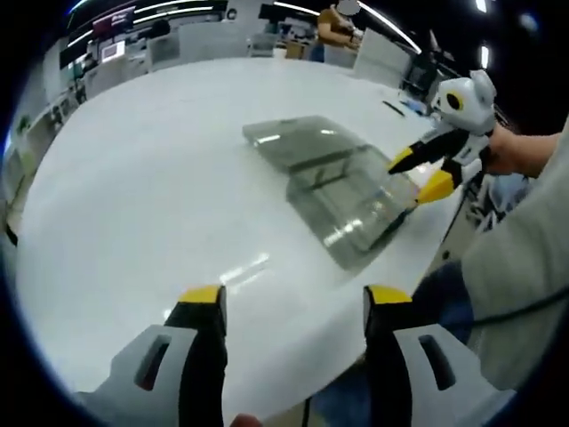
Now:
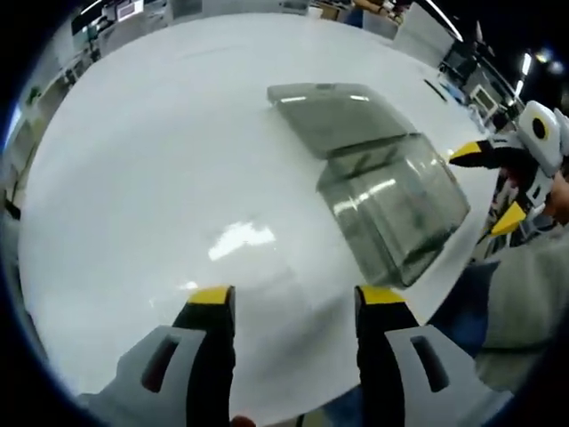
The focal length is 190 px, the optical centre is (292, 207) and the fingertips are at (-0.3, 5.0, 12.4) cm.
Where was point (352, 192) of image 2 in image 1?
[317, 201]
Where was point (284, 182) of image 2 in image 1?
[260, 199]
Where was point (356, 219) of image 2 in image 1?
[323, 221]
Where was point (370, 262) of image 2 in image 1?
[342, 254]
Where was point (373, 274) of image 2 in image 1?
[347, 263]
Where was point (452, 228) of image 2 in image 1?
[406, 210]
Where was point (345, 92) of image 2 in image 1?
[306, 124]
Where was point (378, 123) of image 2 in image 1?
[331, 142]
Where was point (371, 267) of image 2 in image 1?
[344, 258]
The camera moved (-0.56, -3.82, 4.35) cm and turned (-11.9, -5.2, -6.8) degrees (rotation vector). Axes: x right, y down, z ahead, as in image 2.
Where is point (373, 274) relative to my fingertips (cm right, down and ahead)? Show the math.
Match in image 1: (347, 263)
Lens distortion: too large to triangulate
Estimated depth ≈ 14.5 cm
Right of the camera ≈ 7.0 cm
Down from the camera ≈ 5.7 cm
Offset = (right, down, depth) − fingertips = (7.0, 5.7, 14.5) − (-0.3, 5.0, 12.4) = (7.3, 0.7, 2.1) cm
Between the fingers? no
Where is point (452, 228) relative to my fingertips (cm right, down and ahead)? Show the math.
Match in image 1: (406, 210)
Lens distortion: too large to triangulate
Estimated depth ≈ 14.2 cm
Right of the camera ≈ 16.5 cm
Down from the camera ≈ 2.1 cm
Offset = (right, down, depth) − fingertips = (16.5, 2.1, 14.2) − (-0.3, 5.0, 12.4) = (16.8, -2.9, 1.8) cm
Between the fingers? no
